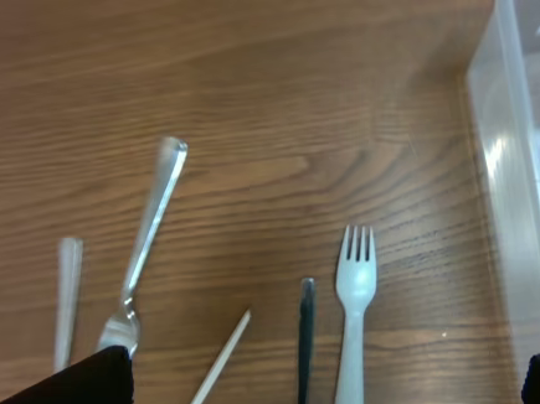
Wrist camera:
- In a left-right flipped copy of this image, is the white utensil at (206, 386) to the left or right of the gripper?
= right
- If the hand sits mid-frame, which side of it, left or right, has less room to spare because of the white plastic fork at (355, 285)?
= right
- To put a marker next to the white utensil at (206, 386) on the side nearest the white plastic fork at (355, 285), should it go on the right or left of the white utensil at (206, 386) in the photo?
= right
